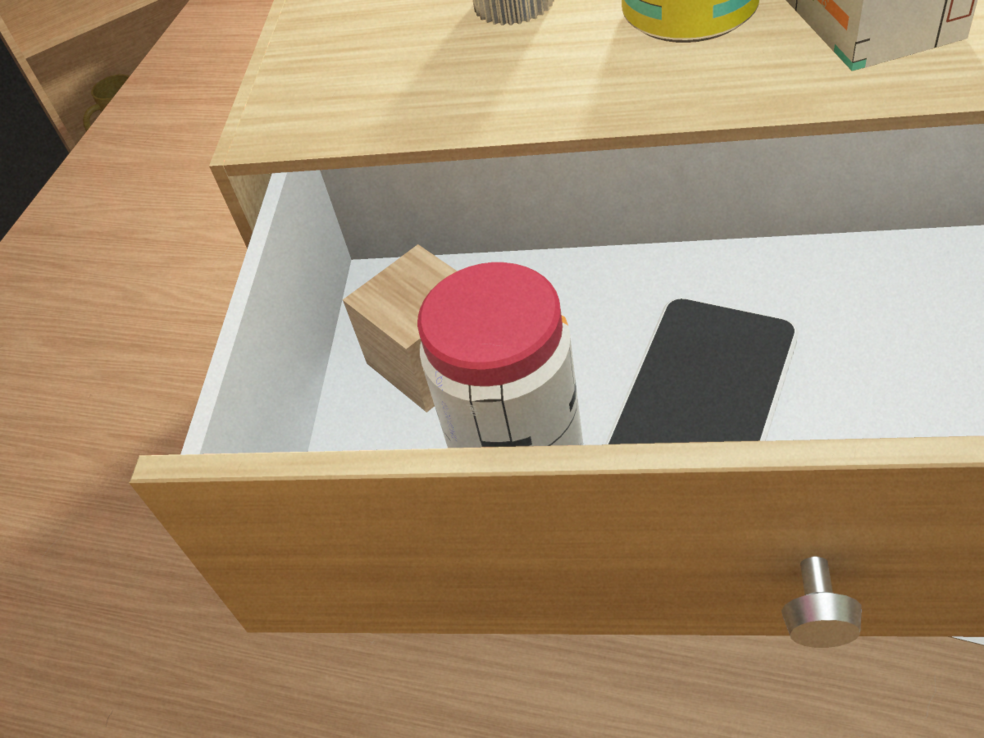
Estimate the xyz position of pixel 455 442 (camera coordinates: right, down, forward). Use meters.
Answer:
(-0.016, 0.033, 0.431)

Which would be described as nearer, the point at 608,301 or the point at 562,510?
the point at 562,510

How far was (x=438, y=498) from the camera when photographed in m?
0.34

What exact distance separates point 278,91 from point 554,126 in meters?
0.15

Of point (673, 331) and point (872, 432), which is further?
point (673, 331)

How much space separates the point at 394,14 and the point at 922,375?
0.33m

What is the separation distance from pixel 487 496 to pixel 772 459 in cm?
9.8

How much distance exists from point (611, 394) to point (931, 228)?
21.2cm

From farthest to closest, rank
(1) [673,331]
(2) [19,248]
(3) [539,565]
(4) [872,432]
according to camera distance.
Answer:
(2) [19,248] → (1) [673,331] → (4) [872,432] → (3) [539,565]

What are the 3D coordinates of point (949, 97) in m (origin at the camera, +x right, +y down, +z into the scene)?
(0.193, -0.114, 0.408)

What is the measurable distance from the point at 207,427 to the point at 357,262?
8.84 inches

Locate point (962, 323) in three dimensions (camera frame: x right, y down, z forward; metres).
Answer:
(0.244, -0.024, 0.503)

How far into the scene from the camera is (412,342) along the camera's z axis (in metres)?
0.48

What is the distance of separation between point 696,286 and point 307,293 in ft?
0.71

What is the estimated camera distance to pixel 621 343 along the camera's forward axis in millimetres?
527

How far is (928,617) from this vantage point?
15.40 inches

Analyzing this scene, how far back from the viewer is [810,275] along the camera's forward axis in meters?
0.54

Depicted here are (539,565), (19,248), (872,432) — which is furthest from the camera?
(19,248)

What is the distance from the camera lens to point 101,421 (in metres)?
0.75

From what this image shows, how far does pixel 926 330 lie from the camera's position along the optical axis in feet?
1.65

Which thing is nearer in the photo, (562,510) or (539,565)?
(562,510)

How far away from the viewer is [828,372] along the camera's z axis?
49.5 cm

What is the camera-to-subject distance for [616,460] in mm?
327
